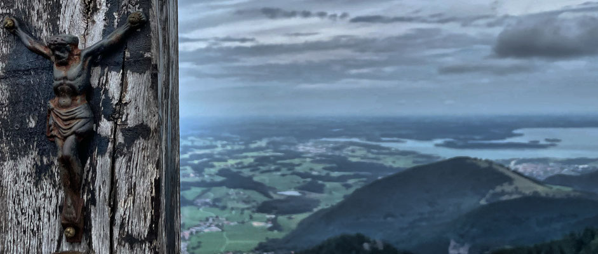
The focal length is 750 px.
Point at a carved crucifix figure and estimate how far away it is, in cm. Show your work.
Pixel: (71, 107)
Edges: (69, 240), (71, 35)
Span in pixels = √((71 − 69)² + (240 − 35)²) = 205 px
Actual span ≈ 27.0 cm
Depth = focal length × actual span / span in pixels = 750 × 27.0 / 205 = 98.8 cm
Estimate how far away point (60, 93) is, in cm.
98.6
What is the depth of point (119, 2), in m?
1.003
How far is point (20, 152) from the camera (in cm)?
101.1
